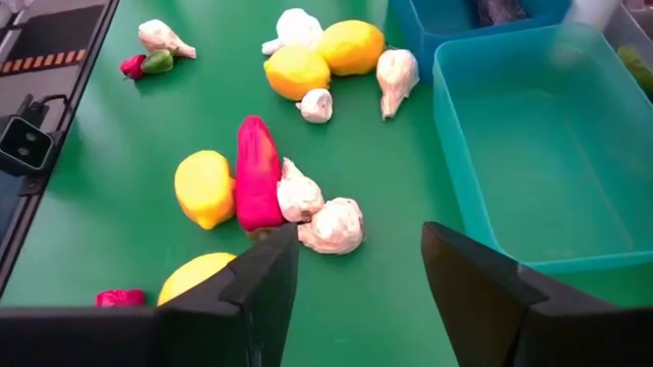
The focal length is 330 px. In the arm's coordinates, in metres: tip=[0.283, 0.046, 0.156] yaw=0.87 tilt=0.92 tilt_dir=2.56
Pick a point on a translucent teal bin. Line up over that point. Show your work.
Translucent teal bin: pixel (545, 111)
Where the gripper would land: (373, 319)
Gap right in the picture ≈ 0.169 m
Gap up in the picture ≈ 0.172 m
Picture right, in the arm's axes = (cos(yaw), sin(yaw)) = (cos(0.87), sin(0.87)) = (0.645, 0.764)
Picture up, in the arm's axes = (-sin(yaw), cos(yaw)) = (-0.764, 0.645)
Move = gap right · picture right + gap up · picture up = 0.169 · (0.645, 0.764) + 0.172 · (-0.764, 0.645) = (-0.022, 0.240) m
Target = tip + move = (0.283, 0.046) + (-0.022, 0.240) = (0.261, 0.286) m
Distance to move = √((-0.022)² + 0.240²) = 0.241 m
Lined up to begin with (within 0.02 m)? 0.241 ≥ 0.02, so no
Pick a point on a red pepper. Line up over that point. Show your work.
Red pepper: pixel (116, 297)
Where the gripper would land: (373, 319)
Gap right in the picture ≈ -0.192 m
Gap up in the picture ≈ 0.016 m
Picture right, in the arm's axes = (cos(yaw), sin(yaw)) = (cos(0.87), sin(0.87)) = (0.645, 0.764)
Picture up, in the arm's axes = (-sin(yaw), cos(yaw)) = (-0.764, 0.645)
Move = gap right · picture right + gap up · picture up = -0.192 · (0.645, 0.764) + 0.016 · (-0.764, 0.645) = (-0.136, -0.136) m
Target = tip + move = (0.283, 0.046) + (-0.136, -0.136) = (0.147, -0.090) m
Distance to move = √((-0.136)² + (-0.136)²) = 0.192 m
Lined up to begin with (within 0.02 m)? 0.192 ≥ 0.02, so no
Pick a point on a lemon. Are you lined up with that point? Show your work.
Lemon: pixel (296, 66)
Where the gripper would land: (373, 319)
Gap right in the picture ≈ -0.056 m
Gap up in the picture ≈ 0.220 m
Picture right, in the arm's axes = (cos(yaw), sin(yaw)) = (cos(0.87), sin(0.87)) = (0.645, 0.764)
Picture up, in the arm's axes = (-sin(yaw), cos(yaw)) = (-0.764, 0.645)
Move = gap right · picture right + gap up · picture up = -0.056 · (0.645, 0.764) + 0.220 · (-0.764, 0.645) = (-0.204, 0.099) m
Target = tip + move = (0.283, 0.046) + (-0.204, 0.099) = (0.079, 0.145) m
Distance to move = √((-0.204)² + 0.099²) = 0.227 m
Lined up (within 0.02 m)? 0.227 ≥ 0.02, so no
